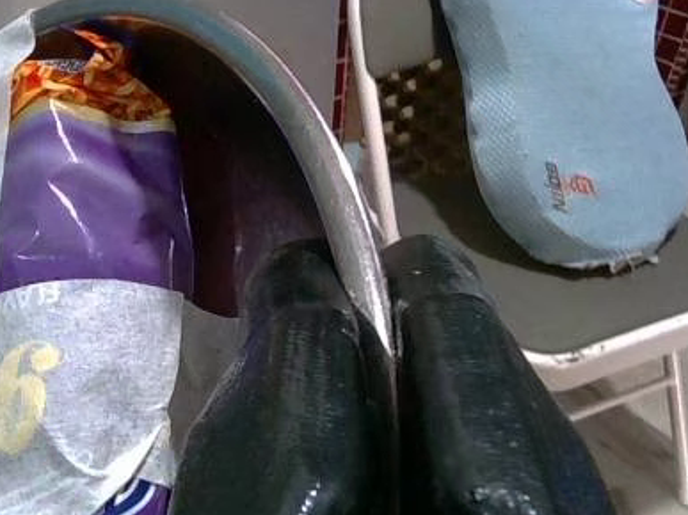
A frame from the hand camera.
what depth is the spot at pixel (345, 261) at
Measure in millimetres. Roughly 83mm from the viewpoint.
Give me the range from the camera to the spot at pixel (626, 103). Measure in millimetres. About 822mm from the camera.
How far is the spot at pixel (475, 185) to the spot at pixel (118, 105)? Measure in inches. Estimated: 32.3in.
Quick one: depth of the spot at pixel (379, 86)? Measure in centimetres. Looks like 81.3cm.
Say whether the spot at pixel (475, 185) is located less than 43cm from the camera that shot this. No.
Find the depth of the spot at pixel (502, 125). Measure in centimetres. 77.6cm from the camera.
